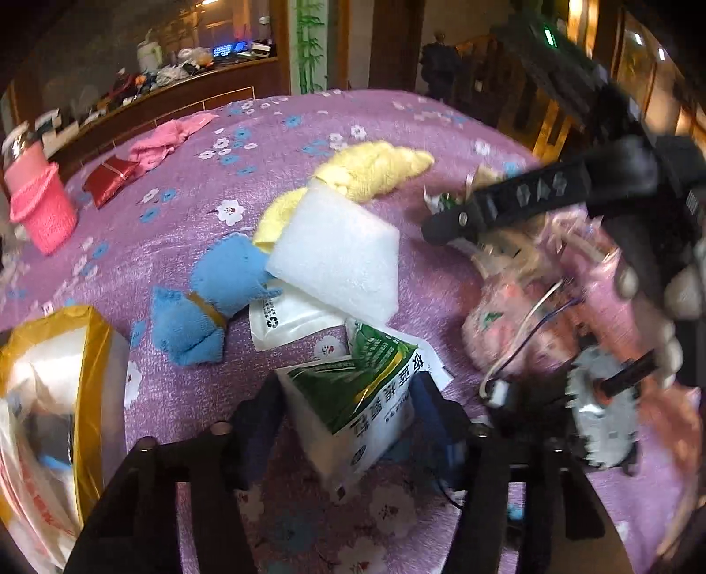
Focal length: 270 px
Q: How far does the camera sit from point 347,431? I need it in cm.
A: Seen from the camera, point 347,431 lies at a depth of 8.8 cm.
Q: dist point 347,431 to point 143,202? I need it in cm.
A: As the crow flies, point 347,431 to point 143,202 is 30.1 cm.
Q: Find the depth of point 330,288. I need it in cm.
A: Point 330,288 appears at a camera distance of 13.0 cm.
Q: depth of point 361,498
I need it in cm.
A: The depth of point 361,498 is 9.4 cm.
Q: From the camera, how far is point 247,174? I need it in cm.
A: The range from the camera to point 247,174 is 23.7 cm.
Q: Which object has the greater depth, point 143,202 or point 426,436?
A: Measured from the camera, the farther of point 143,202 and point 426,436 is point 143,202.
